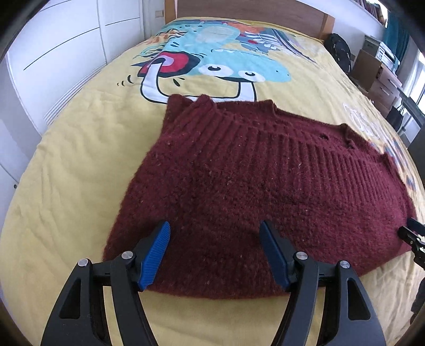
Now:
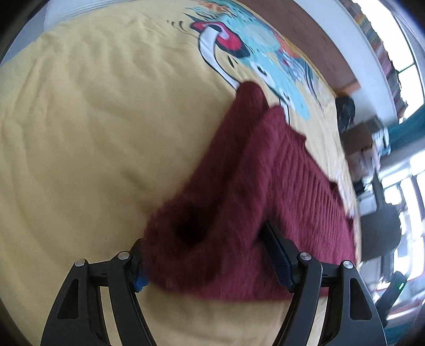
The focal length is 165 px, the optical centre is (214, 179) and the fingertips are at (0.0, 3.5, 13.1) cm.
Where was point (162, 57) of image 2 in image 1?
[115, 121]
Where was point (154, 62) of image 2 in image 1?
[109, 130]
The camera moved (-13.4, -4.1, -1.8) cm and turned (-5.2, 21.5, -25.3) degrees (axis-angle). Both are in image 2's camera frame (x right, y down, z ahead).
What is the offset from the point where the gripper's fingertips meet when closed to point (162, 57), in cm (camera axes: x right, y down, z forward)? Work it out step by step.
Same point in image 1: (115, 121)
Lens distortion: too large to triangulate
Depth ≈ 20.2 cm
Right of the camera ≈ -8.3 cm
Down from the camera ≈ -19.6 cm
Offset = (right, down, depth) - fingertips = (-8.3, -19.6, 20.2) - (0.0, 3.5, 13.1) = (-8.3, -23.1, 7.1) cm
If I closed now, would that point be between the fingertips? no
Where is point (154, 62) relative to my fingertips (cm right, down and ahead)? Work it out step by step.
Same point in image 1: (109, 130)
Lens distortion: too large to triangulate
Depth ≈ 18.9 cm
Right of the camera ≈ -9.0 cm
Down from the camera ≈ -17.4 cm
Offset = (right, down, depth) - fingertips = (-9.0, -17.4, 18.9) - (0.0, 3.5, 13.1) = (-9.0, -20.9, 5.8) cm
If I closed now, would that point be between the fingertips? no
